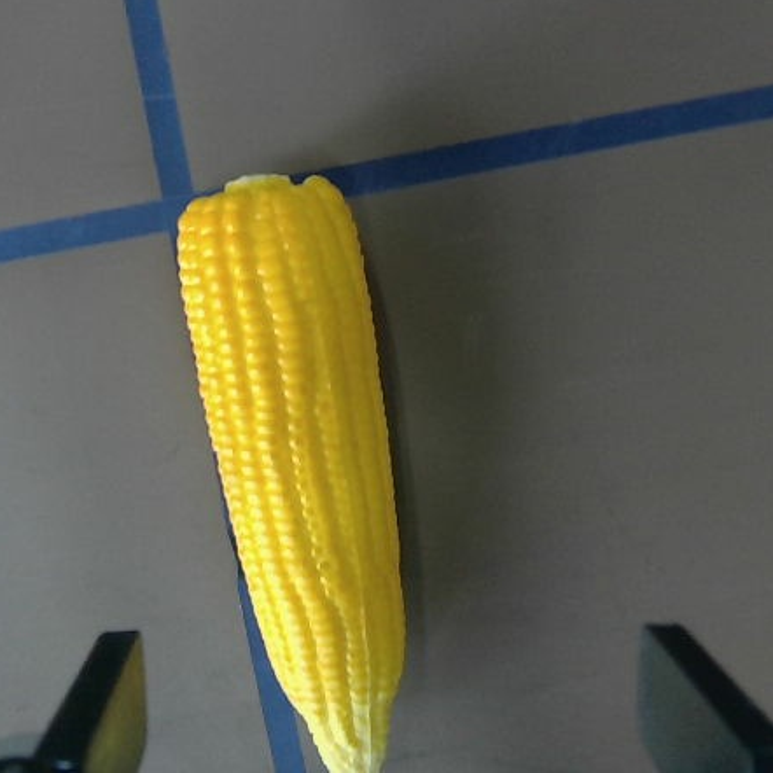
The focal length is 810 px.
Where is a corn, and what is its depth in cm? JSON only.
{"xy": [275, 296], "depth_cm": 21.7}
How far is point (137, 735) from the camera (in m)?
0.141
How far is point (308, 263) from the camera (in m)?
0.218
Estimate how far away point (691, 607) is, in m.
0.269
